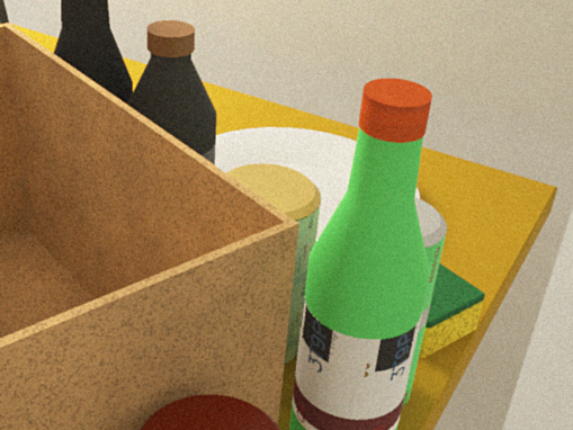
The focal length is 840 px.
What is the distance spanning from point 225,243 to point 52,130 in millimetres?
190

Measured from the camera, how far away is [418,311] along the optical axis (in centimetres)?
41.2

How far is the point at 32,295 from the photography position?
586mm

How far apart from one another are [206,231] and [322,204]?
28.6 cm

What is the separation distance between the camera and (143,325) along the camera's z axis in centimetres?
34.7

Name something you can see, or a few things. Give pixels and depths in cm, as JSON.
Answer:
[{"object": "bottle", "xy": [364, 301], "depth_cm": 39.4}]

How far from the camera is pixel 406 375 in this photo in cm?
43.9

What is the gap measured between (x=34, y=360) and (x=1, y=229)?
1.137 feet

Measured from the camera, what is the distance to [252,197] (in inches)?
15.82

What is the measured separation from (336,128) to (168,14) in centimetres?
30.1

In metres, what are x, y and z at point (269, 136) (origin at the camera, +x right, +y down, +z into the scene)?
(-0.016, -0.074, 0.792)

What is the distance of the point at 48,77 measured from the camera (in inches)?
21.02

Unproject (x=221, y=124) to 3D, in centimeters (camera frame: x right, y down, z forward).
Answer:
(-6.5, -9.1, 83.8)

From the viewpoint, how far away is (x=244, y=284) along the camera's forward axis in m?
0.380

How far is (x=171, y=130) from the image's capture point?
527 millimetres
